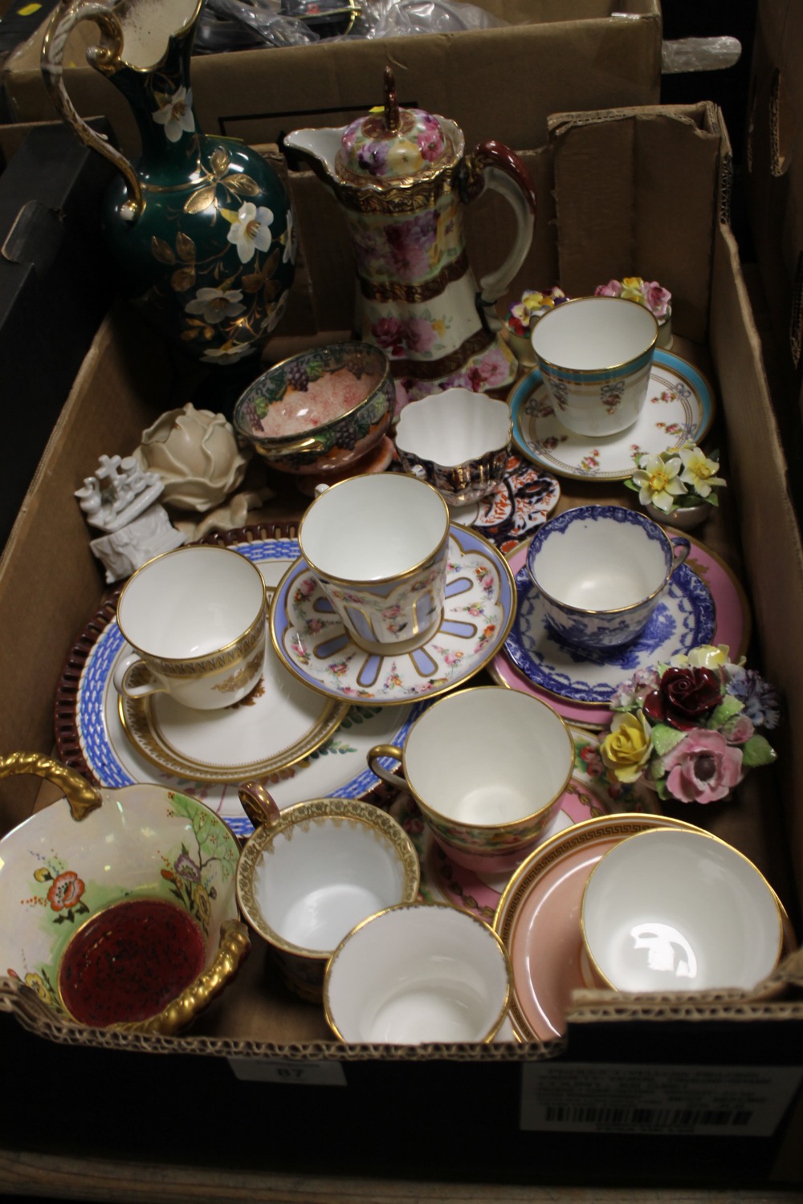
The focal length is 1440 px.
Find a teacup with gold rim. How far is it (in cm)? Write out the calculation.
Pixel: (484, 773)
Edges: (458, 691), (515, 864)
Size in pixels = sqrt((515 - 458)^2 + (864 - 691)^2) = 182 px
Physical size ≈ 8.7 cm
Depth = focal length * physical size / size in pixels = 1440 * 8.7 / 182 = 68.8 cm
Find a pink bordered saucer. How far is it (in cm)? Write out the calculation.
Pixel: (723, 632)
Edges: (496, 683), (742, 589)
Size in pixels = sqrt((742 - 496)^2 + (683 - 589)^2) = 263 px
Physical size ≈ 13.2 cm
Depth = focal length * physical size / size in pixels = 1440 * 13.2 / 263 = 72.3 cm
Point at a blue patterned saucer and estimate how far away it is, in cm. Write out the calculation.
Pixel: (613, 664)
Edges: (514, 661), (714, 618)
Size in pixels = sqrt((714 - 514)^2 + (661 - 618)^2) = 205 px
Physical size ≈ 10.3 cm
Depth = focal length * physical size / size in pixels = 1440 * 10.3 / 205 = 72.4 cm
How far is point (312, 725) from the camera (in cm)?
72.0
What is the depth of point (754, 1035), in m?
0.51
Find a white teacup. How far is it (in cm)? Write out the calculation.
Pixel: (318, 878)
Edges: (275, 960), (364, 803)
Size in pixels = sqrt((364 - 275)^2 + (960 - 803)^2) = 180 px
Physical size ≈ 8.2 cm
Depth = focal length * physical size / size in pixels = 1440 * 8.2 / 180 = 65.6 cm
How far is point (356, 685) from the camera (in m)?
0.71
